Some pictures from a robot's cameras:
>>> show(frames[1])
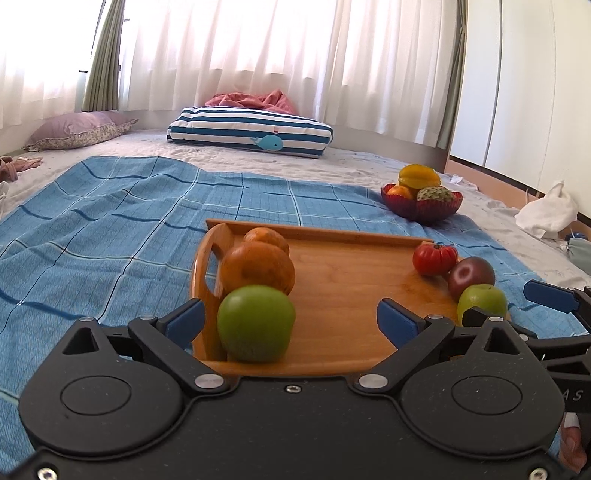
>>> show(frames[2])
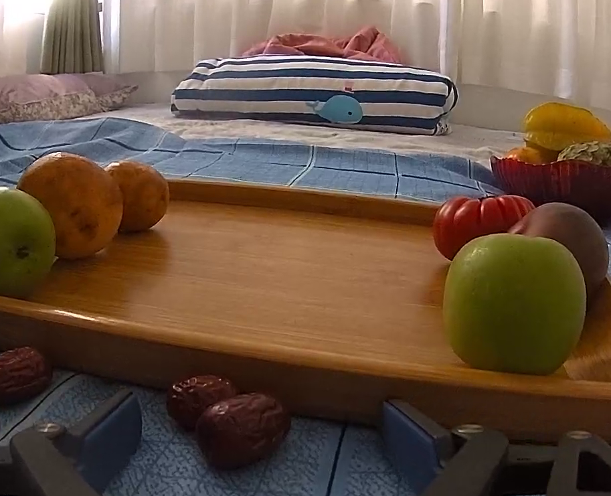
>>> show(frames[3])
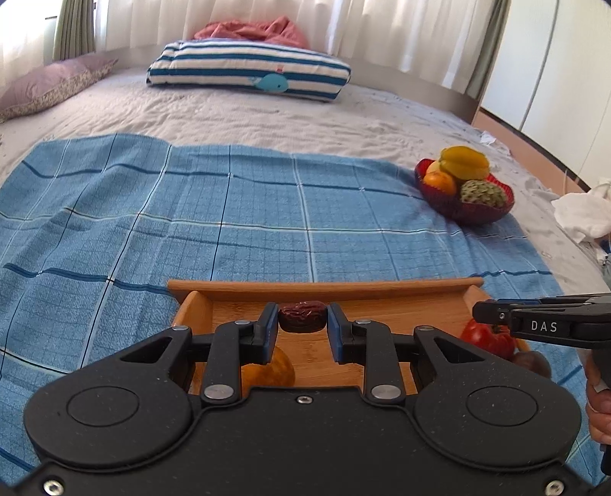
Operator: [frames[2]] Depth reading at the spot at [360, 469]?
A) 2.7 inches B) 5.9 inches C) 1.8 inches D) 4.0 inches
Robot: B) 5.9 inches
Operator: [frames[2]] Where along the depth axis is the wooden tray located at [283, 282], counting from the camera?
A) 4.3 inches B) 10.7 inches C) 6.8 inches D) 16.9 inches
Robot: B) 10.7 inches
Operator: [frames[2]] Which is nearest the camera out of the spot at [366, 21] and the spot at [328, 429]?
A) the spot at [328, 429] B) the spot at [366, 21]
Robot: A) the spot at [328, 429]
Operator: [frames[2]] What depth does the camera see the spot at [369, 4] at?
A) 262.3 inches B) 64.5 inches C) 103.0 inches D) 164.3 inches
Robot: B) 64.5 inches
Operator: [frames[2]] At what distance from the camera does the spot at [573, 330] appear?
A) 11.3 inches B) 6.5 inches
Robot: B) 6.5 inches
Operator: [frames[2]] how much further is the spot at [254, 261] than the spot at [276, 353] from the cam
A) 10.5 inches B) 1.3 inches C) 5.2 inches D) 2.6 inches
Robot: C) 5.2 inches
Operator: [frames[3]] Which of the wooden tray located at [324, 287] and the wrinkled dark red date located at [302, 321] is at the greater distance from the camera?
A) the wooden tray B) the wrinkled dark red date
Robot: A) the wooden tray
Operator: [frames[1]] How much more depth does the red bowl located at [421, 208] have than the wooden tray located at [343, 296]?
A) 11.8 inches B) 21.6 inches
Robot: A) 11.8 inches
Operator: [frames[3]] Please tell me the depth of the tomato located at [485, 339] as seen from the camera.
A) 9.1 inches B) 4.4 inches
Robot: A) 9.1 inches
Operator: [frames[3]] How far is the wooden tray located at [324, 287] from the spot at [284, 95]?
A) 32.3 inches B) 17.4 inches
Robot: A) 32.3 inches
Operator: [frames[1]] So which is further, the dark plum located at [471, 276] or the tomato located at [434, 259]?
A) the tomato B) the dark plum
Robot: A) the tomato
